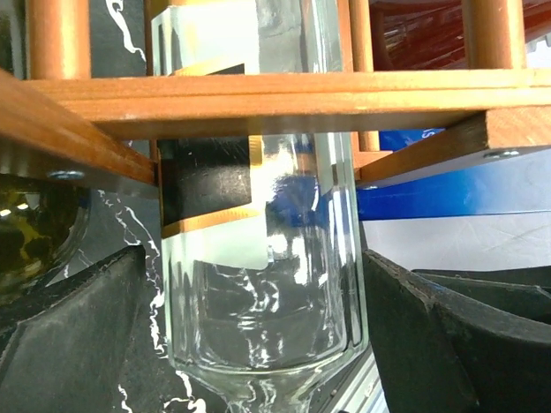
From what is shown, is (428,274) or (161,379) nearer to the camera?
(428,274)

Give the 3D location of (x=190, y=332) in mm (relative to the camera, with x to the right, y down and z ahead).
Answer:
(-25, 37, 112)

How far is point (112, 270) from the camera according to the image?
0.115m

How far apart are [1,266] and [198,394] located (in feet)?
0.732

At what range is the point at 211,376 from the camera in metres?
0.110

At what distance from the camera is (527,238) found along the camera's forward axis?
0.460 meters

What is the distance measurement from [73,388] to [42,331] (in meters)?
0.023

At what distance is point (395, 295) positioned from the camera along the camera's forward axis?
0.112m

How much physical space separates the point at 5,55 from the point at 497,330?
0.470 feet

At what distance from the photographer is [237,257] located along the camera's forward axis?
0.366 feet

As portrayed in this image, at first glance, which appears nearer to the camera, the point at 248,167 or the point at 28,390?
the point at 28,390

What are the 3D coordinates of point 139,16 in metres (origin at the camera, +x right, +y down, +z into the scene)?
(-0.101, -0.141, 0.278)

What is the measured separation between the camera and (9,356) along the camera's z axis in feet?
0.216

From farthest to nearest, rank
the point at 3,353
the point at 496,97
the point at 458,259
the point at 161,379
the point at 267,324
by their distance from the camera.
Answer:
1. the point at 458,259
2. the point at 161,379
3. the point at 267,324
4. the point at 496,97
5. the point at 3,353

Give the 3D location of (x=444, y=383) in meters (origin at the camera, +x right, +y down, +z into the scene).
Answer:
(0.036, 0.038, 0.083)

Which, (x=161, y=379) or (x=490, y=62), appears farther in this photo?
(x=161, y=379)

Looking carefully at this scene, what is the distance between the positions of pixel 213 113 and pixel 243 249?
4.5cm

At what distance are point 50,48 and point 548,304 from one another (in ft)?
0.797

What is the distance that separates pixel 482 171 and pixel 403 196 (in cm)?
5.7

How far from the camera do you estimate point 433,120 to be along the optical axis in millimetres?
96

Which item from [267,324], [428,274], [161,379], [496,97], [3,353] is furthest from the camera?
[161,379]

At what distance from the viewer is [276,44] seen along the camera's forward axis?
0.368 ft

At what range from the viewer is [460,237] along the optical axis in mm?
504
